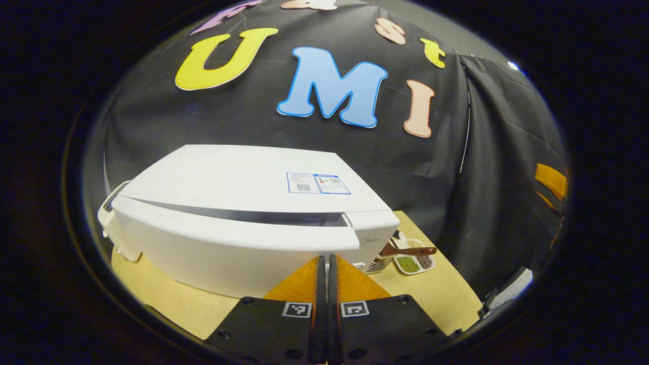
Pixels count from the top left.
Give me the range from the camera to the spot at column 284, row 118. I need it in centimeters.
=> 48.1 cm or so.
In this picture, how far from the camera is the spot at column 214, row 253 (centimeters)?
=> Somewhere near 11.3 cm.
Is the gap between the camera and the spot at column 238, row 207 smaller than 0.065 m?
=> no
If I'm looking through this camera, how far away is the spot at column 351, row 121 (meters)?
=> Somewhere near 0.543 m.
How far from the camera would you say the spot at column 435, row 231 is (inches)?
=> Roughly 31.7 in from the viewpoint.
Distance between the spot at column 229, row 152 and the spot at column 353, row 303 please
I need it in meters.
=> Straight line: 0.327 m.
